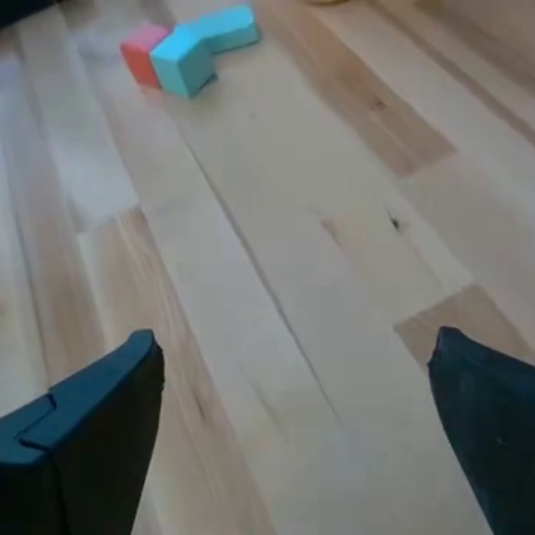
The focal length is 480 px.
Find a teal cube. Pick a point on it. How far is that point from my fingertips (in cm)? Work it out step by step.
Where the fingertips would meet: at (295, 356), depth ≈ 11.0 cm
Teal cube: at (182, 60), depth ≈ 32.7 cm
Ahead = object depth − fingertip depth = 32.7 − 11.0 = 21.7 cm
Right of the fingertips ≈ -5.7 cm
Down from the fingertips ≈ -16.3 cm
Distance = √(ahead² + right² + down²) = √(21.7² + (-5.7)² + (-16.3)²) = 27.7 cm
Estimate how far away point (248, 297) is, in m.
0.251
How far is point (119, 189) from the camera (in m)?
0.313
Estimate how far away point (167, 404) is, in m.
0.229
